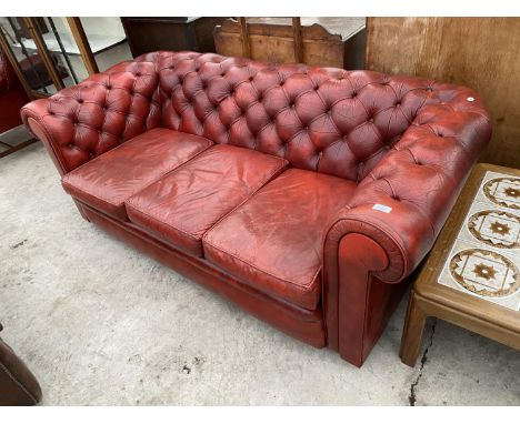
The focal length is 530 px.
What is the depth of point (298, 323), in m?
1.815
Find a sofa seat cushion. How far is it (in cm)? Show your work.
Pixel: (201, 194)
Endpoints: (140, 225), (277, 157)
Span in pixels = sqrt((277 - 140)**2 + (225 - 157)**2) = 153 px
Actual span ~ 60.8 cm
Depth = focal length * actual span / span in pixels = 530 * 60.8 / 153 = 210.6 cm
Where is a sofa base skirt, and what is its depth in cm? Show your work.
Pixel: (219, 282)
Endpoints: (81, 207), (326, 342)
Span in pixels = sqrt((326 - 81)**2 + (342 - 207)**2) = 280 px
Actual span ~ 102.7 cm
Depth = focal length * actual span / span in pixels = 530 * 102.7 / 280 = 194.4 cm
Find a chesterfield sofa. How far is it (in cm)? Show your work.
Pixel: (271, 178)
Endpoints: (25, 121), (445, 214)
Span in pixels = sqrt((445 - 25)**2 + (214 - 121)**2) = 430 px
Actual span ~ 164.3 cm
Depth = focal length * actual span / span in pixels = 530 * 164.3 / 430 = 202.5 cm
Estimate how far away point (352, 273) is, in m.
1.561
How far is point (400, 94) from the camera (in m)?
1.942
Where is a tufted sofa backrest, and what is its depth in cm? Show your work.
Pixel: (249, 109)
Endpoints: (29, 109), (469, 109)
Span in pixels = 469 - 29 = 440 px
Actual span ~ 187.3 cm
Depth = focal length * actual span / span in pixels = 530 * 187.3 / 440 = 225.6 cm
